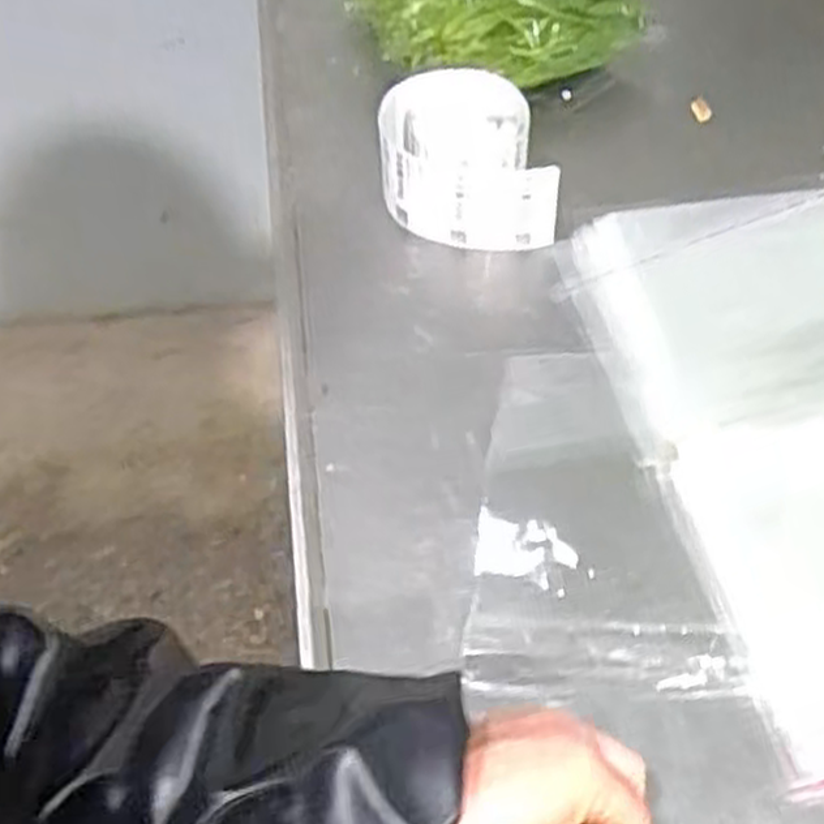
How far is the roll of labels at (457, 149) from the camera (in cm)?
67.4
